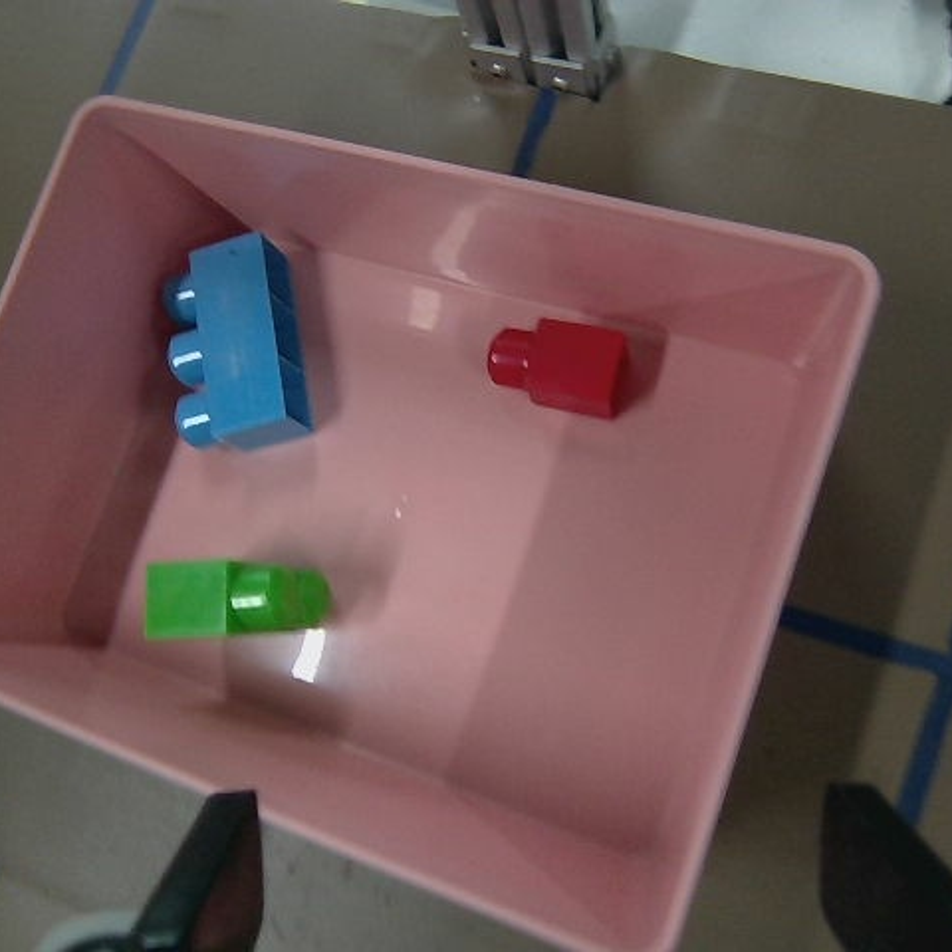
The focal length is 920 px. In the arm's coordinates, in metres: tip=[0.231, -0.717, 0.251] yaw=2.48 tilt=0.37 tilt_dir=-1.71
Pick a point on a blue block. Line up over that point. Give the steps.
Blue block: pixel (240, 348)
Where the gripper would land: (610, 725)
Offset right in the picture ~ -0.159 m
Offset up in the picture ~ 0.173 m
Picture right, in the arm's axes = (cos(yaw), sin(yaw)) = (cos(2.48), sin(2.48)) = (-0.789, 0.614)
Picture up, in the arm's axes = (-sin(yaw), cos(yaw)) = (-0.614, -0.789)
Move = offset right * picture right + offset up * picture up = -0.159 * (-0.789, 0.614) + 0.173 * (-0.614, -0.789) = (0.019, -0.234) m
Target = tip + move = (0.231, -0.717) + (0.019, -0.234) = (0.250, -0.951) m
Length of the move = sqrt(0.019**2 + (-0.234)**2) = 0.235 m
Lined up already (within 0.02 m)? 0.235 >= 0.02, so no
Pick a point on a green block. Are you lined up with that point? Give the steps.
Green block: pixel (197, 599)
Where the gripper would land: (610, 725)
Offset right in the picture ~ -0.166 m
Offset up in the picture ~ 0.056 m
Picture right, in the arm's axes = (cos(yaw), sin(yaw)) = (cos(2.48), sin(2.48)) = (-0.789, 0.614)
Picture up, in the arm's axes = (-sin(yaw), cos(yaw)) = (-0.614, -0.789)
Move = offset right * picture right + offset up * picture up = -0.166 * (-0.789, 0.614) + 0.056 * (-0.614, -0.789) = (0.097, -0.146) m
Target = tip + move = (0.231, -0.717) + (0.097, -0.146) = (0.328, -0.863) m
Length of the move = sqrt(0.097**2 + (-0.146)**2) = 0.175 m
Lined up (within 0.02 m)? 0.175 >= 0.02, so no
